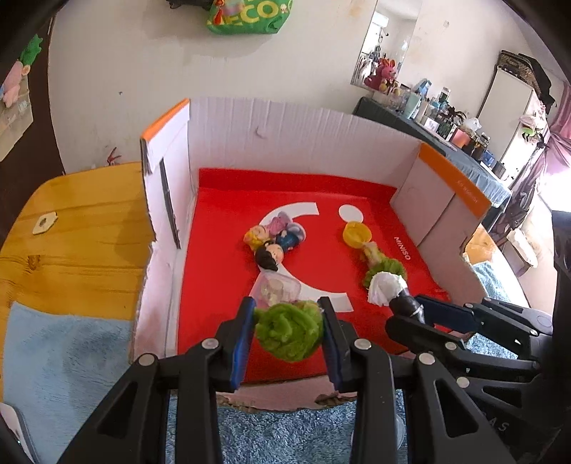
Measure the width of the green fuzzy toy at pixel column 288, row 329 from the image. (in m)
0.030 metres, roughly.
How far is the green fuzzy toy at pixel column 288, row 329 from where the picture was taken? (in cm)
8.6 centimetres from the camera.
